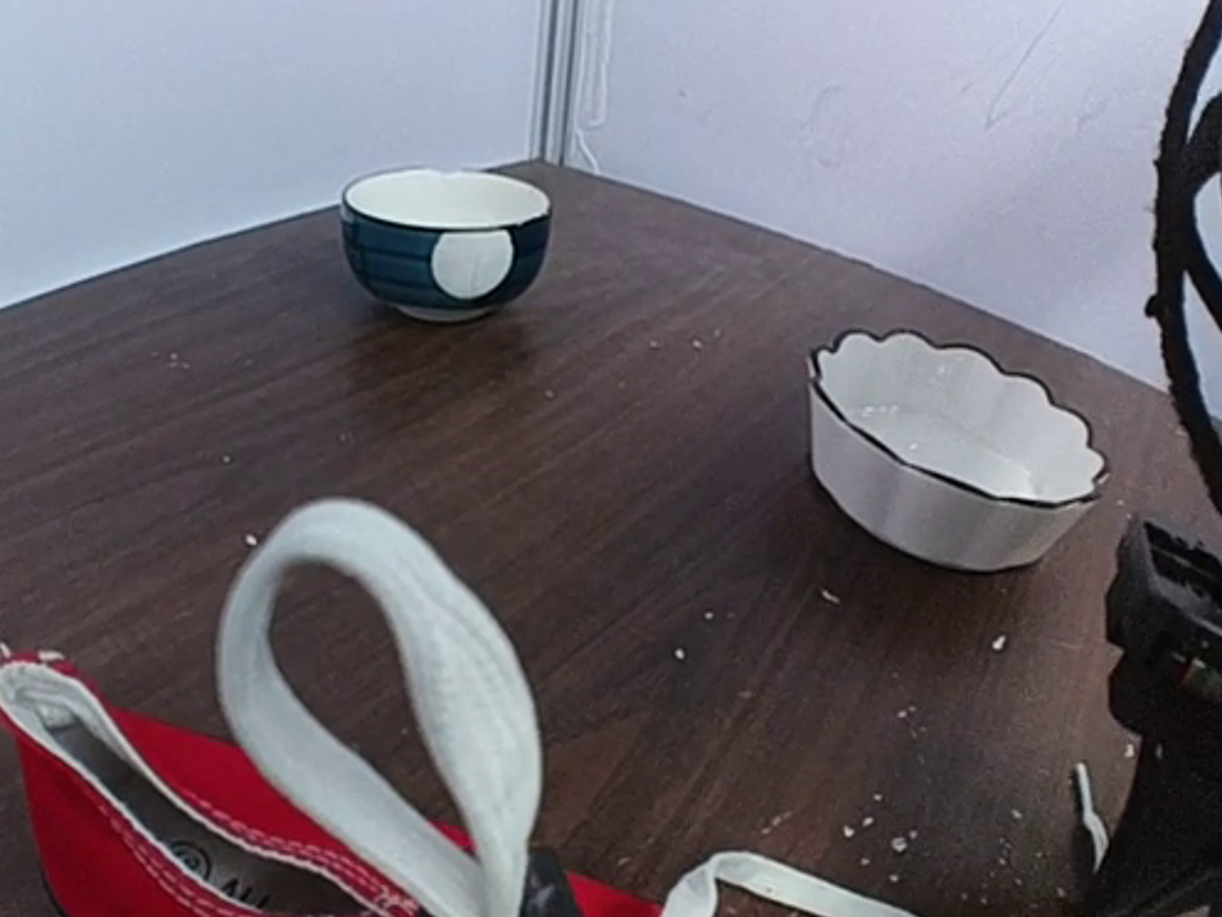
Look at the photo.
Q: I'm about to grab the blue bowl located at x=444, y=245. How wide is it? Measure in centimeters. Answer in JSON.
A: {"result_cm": 10.3}
